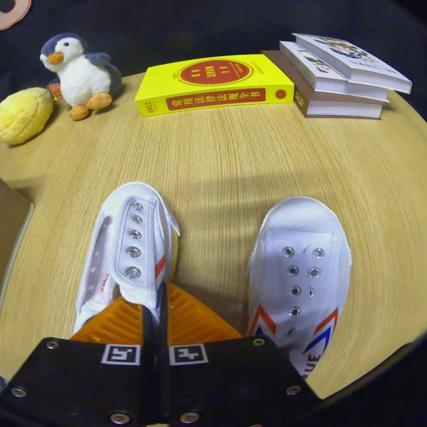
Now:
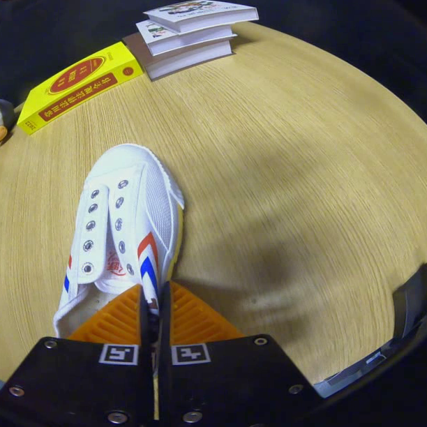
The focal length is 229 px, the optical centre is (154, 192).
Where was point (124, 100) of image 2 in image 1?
[275, 125]
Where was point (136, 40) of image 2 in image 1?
[284, 62]
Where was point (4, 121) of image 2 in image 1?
[110, 89]
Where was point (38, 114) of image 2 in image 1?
[165, 100]
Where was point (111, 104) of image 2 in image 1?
[259, 123]
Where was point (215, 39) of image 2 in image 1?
[372, 98]
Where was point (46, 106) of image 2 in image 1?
[177, 94]
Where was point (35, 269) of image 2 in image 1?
hidden
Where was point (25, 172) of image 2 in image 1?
[132, 162]
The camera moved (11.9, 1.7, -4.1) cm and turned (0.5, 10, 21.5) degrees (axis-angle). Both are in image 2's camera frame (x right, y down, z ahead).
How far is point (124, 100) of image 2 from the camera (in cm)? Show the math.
Same point in image 1: (275, 125)
Lens distortion: too large to triangulate
Depth by eye ≈ 33.3 cm
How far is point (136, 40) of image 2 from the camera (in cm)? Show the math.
Same point in image 1: (284, 62)
Lens distortion: too large to triangulate
Depth by eye ≈ 38.2 cm
